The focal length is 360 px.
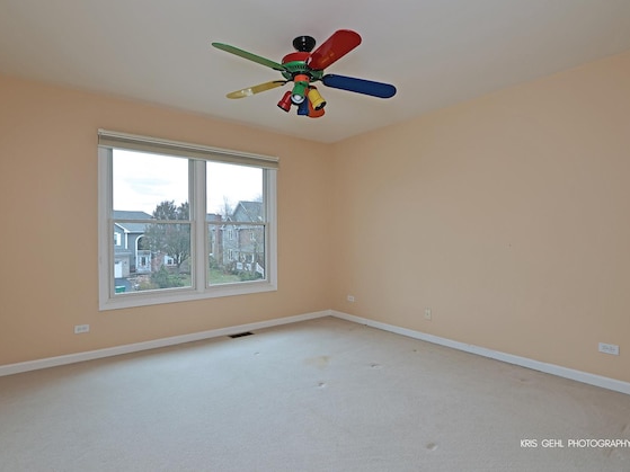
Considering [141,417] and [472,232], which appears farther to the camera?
[472,232]

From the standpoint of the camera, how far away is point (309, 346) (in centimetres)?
391

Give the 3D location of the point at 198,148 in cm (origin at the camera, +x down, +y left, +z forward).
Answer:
(-100, 132, 411)

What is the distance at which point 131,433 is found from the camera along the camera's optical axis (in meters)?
2.22

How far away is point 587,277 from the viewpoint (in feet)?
9.71

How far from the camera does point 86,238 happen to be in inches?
138

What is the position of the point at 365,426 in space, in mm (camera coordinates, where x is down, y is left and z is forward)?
(1212, -323, 2303)

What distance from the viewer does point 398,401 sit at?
2.63 meters

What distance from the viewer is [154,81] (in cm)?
322

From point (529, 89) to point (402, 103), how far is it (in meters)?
1.13

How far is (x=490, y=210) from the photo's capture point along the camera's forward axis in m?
3.57

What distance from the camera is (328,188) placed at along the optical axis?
5395 mm

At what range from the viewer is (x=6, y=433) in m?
2.21

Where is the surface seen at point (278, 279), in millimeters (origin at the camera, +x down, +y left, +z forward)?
(595, 489, 4896)

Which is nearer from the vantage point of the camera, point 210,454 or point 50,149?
point 210,454

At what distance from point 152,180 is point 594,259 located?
4242 millimetres

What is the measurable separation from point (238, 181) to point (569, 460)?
405 centimetres

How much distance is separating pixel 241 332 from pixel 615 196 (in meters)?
3.91

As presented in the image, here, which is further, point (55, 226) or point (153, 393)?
point (55, 226)

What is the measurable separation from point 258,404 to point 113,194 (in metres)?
2.60

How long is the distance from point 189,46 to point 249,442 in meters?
2.70

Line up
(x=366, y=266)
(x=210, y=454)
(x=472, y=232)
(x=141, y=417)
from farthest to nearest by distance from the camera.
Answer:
(x=366, y=266) > (x=472, y=232) > (x=141, y=417) > (x=210, y=454)

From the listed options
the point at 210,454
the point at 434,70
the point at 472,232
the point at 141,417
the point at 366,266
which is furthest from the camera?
the point at 366,266
